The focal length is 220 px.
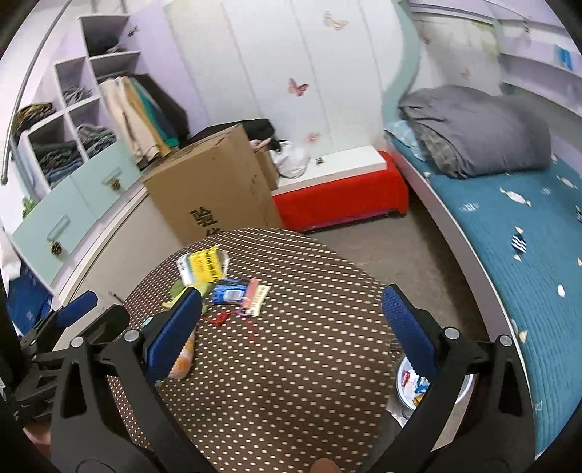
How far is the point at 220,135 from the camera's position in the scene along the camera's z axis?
85.2 cm

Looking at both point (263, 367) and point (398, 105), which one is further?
point (398, 105)

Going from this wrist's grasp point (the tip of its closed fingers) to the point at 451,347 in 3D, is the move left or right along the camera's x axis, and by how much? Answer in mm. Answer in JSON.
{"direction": "right", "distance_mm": 55}

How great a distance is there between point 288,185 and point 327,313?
105.7 cm

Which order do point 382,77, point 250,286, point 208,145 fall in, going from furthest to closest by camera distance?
point 382,77 > point 208,145 > point 250,286

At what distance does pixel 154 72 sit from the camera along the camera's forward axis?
1.00 metres

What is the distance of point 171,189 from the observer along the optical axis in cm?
84.9

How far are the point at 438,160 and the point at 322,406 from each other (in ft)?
3.20

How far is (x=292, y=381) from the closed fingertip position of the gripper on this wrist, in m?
0.17

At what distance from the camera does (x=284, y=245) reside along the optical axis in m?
0.41

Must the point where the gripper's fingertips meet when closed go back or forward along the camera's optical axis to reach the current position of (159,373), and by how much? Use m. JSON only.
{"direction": "back", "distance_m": 0.071}

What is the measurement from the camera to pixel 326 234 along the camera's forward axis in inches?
56.26

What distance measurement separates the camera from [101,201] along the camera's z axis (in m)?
0.69

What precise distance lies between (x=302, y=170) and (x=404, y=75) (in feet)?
3.01

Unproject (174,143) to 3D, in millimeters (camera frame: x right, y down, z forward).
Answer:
(-617, -425, 1003)

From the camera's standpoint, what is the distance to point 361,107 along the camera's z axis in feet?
4.07

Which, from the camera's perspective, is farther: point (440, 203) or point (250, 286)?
point (440, 203)

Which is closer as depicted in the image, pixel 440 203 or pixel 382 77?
pixel 440 203

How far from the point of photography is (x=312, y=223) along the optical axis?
137.3 cm

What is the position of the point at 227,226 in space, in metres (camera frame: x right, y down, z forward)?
(-0.292, 0.010, 0.970)

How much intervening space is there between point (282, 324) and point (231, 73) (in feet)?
4.64

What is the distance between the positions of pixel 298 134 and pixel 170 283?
4.066 ft

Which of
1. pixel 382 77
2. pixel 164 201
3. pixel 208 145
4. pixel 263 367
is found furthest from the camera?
pixel 382 77

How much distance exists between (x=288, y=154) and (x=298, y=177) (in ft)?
0.48

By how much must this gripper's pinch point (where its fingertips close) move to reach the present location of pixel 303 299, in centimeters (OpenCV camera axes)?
(1.4, 6.9, 17.4)

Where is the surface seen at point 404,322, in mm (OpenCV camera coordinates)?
(49, 44, 84)

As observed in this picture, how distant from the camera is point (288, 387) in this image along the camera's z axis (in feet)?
0.68
